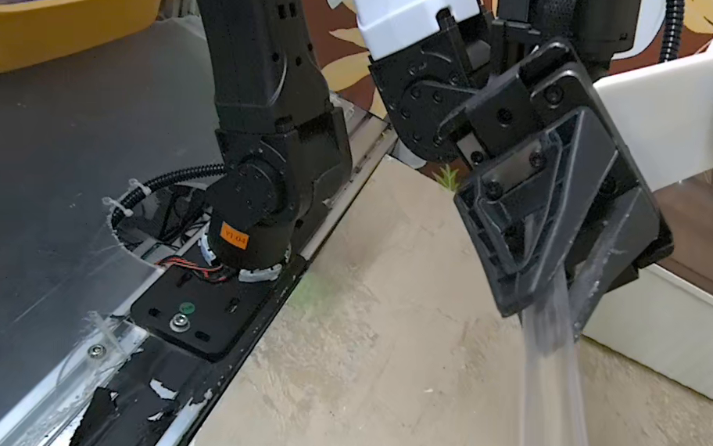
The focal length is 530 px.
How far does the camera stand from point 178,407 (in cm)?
39.9

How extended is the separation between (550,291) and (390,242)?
1.415 feet

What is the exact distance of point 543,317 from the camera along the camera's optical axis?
13.7cm

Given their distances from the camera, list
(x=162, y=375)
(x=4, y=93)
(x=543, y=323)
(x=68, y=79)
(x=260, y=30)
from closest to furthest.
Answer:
(x=543, y=323) → (x=260, y=30) → (x=162, y=375) → (x=4, y=93) → (x=68, y=79)

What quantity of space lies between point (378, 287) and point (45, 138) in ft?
0.983

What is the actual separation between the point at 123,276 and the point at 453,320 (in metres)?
0.280

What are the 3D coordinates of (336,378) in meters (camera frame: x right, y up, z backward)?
(-0.012, -0.120, -0.444)

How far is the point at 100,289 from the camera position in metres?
0.446

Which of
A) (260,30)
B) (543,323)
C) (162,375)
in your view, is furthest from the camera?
(162,375)

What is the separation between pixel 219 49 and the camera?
1.232 feet

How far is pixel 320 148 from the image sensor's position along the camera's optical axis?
1.327 ft

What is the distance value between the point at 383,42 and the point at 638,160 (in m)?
0.156

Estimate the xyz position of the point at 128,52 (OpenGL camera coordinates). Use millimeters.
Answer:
(-223, 162, -646)

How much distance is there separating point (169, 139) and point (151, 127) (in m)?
0.019

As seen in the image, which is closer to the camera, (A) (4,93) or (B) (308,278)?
(B) (308,278)

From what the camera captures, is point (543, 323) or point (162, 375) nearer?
point (543, 323)

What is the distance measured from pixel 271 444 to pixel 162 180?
0.800ft

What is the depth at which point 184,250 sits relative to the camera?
0.481 m

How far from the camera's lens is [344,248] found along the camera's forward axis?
54.9 cm

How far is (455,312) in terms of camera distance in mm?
529

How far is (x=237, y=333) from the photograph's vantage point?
1.447ft

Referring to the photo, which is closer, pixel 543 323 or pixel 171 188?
pixel 543 323

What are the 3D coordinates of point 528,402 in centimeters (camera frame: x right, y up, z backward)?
(4.0, -3.9, -11.4)
